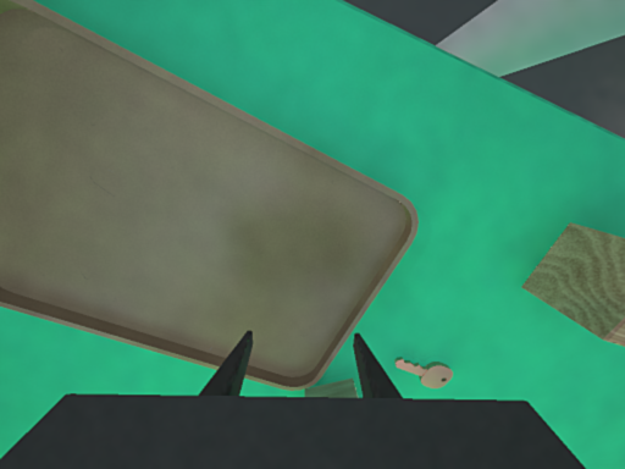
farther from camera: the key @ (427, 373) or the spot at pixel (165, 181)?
The key @ (427, 373).

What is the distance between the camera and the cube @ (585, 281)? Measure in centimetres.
12.0 cm.

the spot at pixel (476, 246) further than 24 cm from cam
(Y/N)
N.

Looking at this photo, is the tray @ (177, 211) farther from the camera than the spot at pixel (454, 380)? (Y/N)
N.

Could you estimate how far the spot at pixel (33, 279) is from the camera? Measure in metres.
0.127 m.

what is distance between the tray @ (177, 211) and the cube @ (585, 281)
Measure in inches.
8.1 in.

